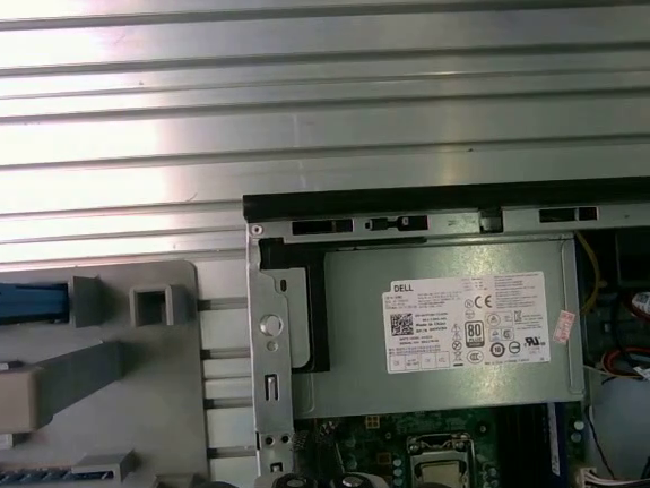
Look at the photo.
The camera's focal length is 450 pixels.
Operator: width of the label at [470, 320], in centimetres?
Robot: 4
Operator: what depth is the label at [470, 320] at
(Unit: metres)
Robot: 0.21
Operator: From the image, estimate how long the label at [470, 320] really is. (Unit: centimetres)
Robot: 8
